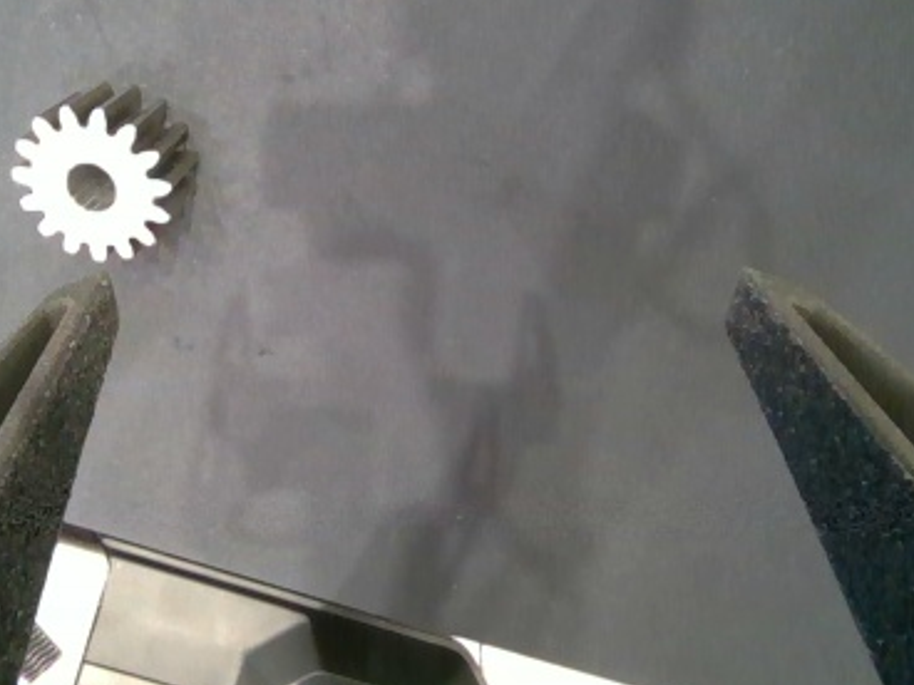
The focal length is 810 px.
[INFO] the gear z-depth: 0.24 m
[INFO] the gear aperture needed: 0.05 m
